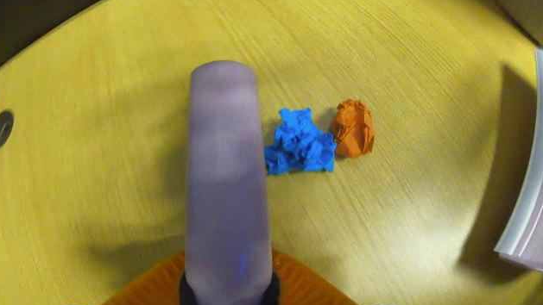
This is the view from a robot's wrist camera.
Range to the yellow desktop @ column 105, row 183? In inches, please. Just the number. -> 6.8
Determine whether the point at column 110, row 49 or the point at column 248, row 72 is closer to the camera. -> point at column 248, row 72
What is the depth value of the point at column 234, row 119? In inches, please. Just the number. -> 5.0
